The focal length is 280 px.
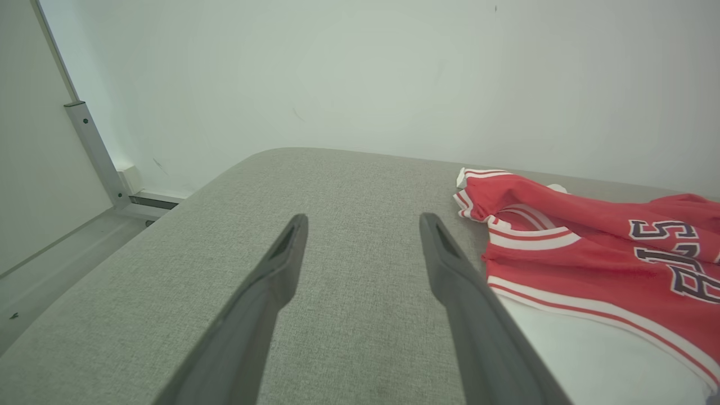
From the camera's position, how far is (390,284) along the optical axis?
0.772 feet

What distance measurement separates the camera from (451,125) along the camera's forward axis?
1.977 feet

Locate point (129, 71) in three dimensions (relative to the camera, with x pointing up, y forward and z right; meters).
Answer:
(0.372, 0.686, -0.605)

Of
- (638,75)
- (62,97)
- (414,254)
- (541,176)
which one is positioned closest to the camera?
(414,254)

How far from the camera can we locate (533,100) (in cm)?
54.8

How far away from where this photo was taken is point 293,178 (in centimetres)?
40.4

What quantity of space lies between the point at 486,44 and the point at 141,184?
103.5cm

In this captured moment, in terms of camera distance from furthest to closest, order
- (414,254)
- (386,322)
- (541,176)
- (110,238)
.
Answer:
(110,238) → (541,176) → (414,254) → (386,322)

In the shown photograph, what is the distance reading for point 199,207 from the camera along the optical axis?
13.78 inches

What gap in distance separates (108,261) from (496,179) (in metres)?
0.412

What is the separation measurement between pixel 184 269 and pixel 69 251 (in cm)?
78.7

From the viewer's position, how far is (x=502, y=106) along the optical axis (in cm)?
56.5

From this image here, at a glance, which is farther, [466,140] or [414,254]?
[466,140]

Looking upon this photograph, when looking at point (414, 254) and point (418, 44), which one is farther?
point (418, 44)

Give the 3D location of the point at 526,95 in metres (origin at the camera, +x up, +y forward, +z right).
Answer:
(0.240, 0.546, 0.340)

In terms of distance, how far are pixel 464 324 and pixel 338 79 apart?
0.627 m

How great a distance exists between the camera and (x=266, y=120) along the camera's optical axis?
679mm

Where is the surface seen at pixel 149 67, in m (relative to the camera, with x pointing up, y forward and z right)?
(0.371, 0.670, -0.536)

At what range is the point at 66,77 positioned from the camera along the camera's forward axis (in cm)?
64.4

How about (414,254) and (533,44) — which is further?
(533,44)

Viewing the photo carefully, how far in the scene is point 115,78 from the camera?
27.70 inches

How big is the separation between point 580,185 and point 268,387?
0.484m

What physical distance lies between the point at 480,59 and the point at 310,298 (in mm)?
560
